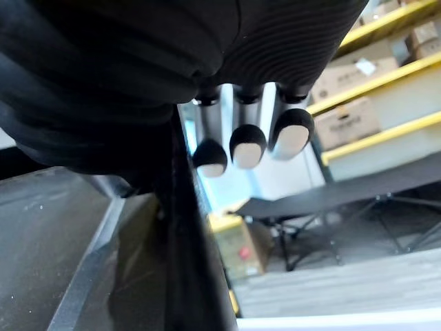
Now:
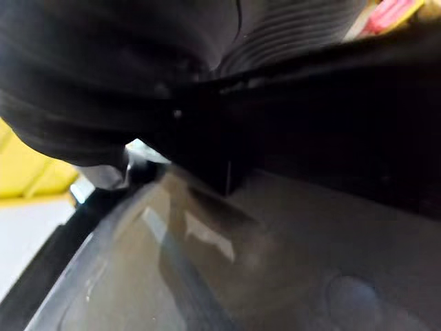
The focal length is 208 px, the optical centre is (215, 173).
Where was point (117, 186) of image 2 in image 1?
on the gripper
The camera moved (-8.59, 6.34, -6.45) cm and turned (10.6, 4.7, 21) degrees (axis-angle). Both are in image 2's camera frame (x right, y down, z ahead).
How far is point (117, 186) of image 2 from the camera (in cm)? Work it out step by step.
Same point in image 1: it moves with the camera, so can't triangulate
Estimated depth: about 8.8 cm
